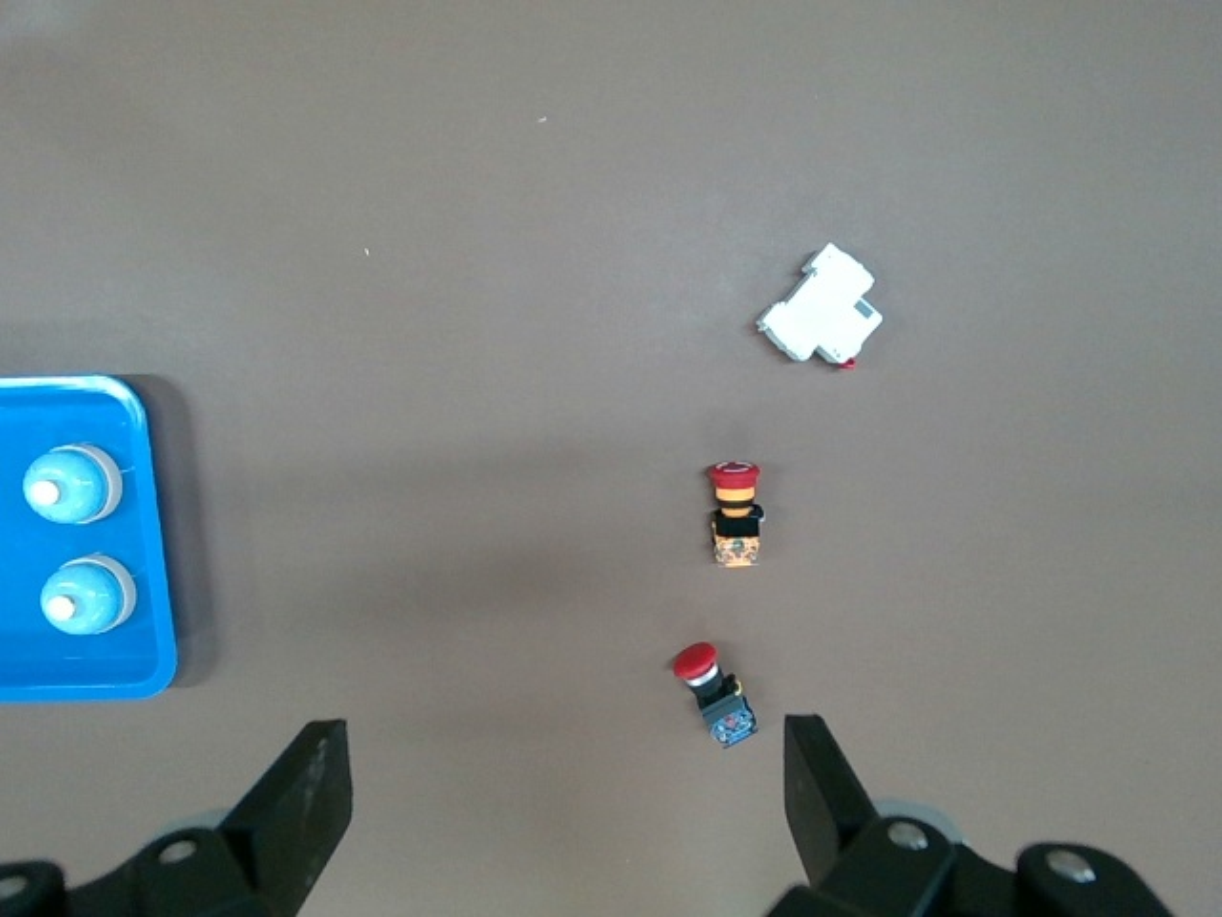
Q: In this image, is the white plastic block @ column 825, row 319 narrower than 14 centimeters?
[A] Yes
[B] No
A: A
